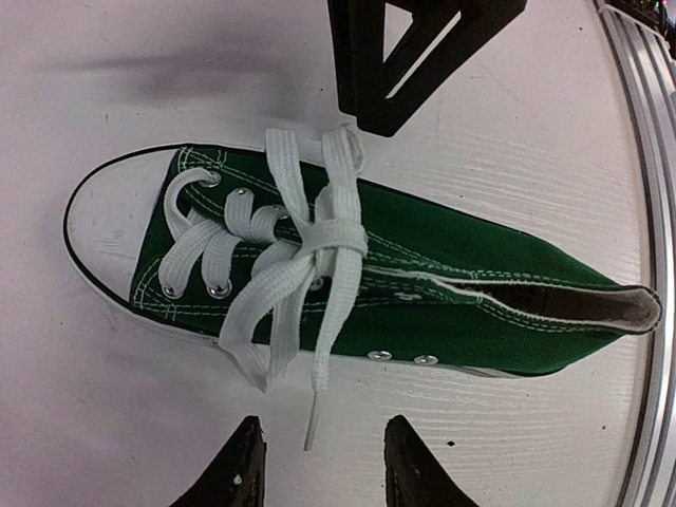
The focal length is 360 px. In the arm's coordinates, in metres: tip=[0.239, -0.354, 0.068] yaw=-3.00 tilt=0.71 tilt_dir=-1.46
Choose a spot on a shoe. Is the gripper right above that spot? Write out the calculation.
Shoe: pixel (454, 275)
Going straight down, the gripper lands at: (326, 395)
Gap right in the image ≈ 0.043 m
Gap up in the image ≈ 0.046 m
Image right, in the arm's axes = (cos(yaw), sin(yaw)) = (cos(-3.00), sin(-3.00)) = (-0.990, -0.141)
Image up, in the arm's axes = (-sin(yaw), cos(yaw)) = (0.141, -0.990)
Move = gap right * image right + gap up * image up = 0.043 * (-0.990, -0.141) + 0.046 * (0.141, -0.990) = (-0.036, -0.052) m
Target = tip + move = (0.239, -0.354) + (-0.036, -0.052) = (0.203, -0.406) m
Distance to move = sqrt((-0.036)^2 + (-0.052)^2) = 0.063 m
Lined up (within 0.02 m)? 0.063 >= 0.02, so no
